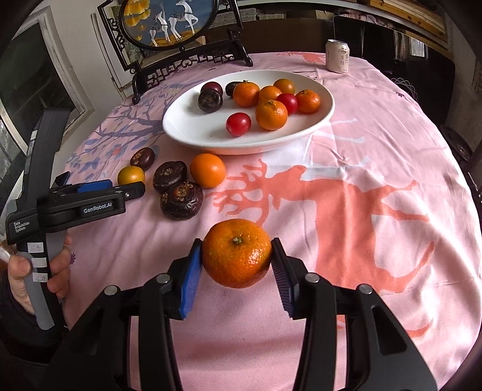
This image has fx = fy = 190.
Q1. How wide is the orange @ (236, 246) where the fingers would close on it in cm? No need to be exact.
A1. Around 4 centimetres

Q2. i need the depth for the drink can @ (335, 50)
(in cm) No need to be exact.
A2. Around 30 centimetres

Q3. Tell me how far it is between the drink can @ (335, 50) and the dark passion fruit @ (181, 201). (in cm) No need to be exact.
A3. Around 49 centimetres

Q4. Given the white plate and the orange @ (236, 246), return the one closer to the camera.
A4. The orange

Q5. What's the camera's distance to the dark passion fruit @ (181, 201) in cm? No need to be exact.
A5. Around 17 centimetres

